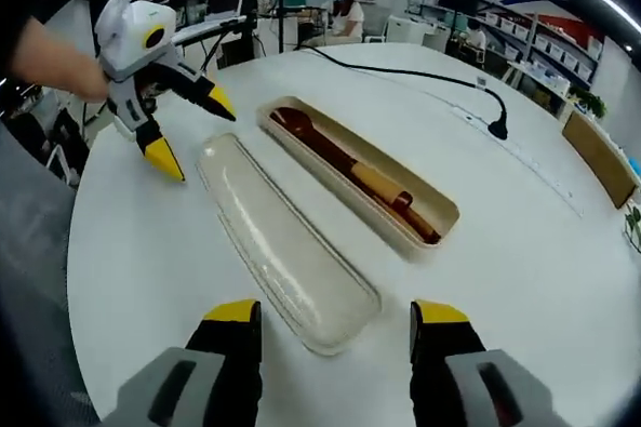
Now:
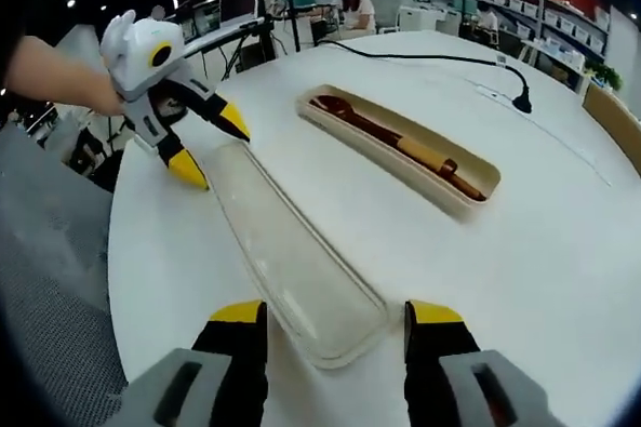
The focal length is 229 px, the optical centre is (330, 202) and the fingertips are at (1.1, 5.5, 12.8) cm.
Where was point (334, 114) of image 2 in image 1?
[291, 131]
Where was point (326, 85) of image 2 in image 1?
[291, 97]
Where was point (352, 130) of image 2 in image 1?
[306, 150]
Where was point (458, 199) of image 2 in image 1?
[407, 239]
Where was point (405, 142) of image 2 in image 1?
[361, 167]
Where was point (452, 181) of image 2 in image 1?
[405, 215]
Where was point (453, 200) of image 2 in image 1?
[401, 239]
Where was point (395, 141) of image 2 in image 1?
[349, 165]
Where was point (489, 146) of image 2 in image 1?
[455, 173]
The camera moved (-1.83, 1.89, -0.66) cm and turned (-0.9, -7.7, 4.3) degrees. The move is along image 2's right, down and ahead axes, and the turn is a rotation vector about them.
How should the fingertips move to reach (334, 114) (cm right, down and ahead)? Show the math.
In image 1: (291, 131)
Lens distortion: too large to triangulate
Depth by eye ≈ 23.1 cm
Right of the camera ≈ 0.5 cm
Down from the camera ≈ -9.3 cm
From the fingertips = (right, down, depth) - fingertips = (0.5, -9.3, 23.1) - (1.1, 5.5, 12.8) = (-0.6, -14.8, 10.3) cm
Between the fingers? no
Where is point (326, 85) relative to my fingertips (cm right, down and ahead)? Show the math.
In image 1: (291, 97)
Lens distortion: too large to triangulate
Depth by eye ≈ 26.7 cm
Right of the camera ≈ -0.4 cm
Down from the camera ≈ -14.9 cm
From the fingertips = (right, down, depth) - fingertips = (-0.4, -14.9, 26.7) - (1.1, 5.5, 12.8) = (-1.5, -20.4, 13.9) cm
Between the fingers? no
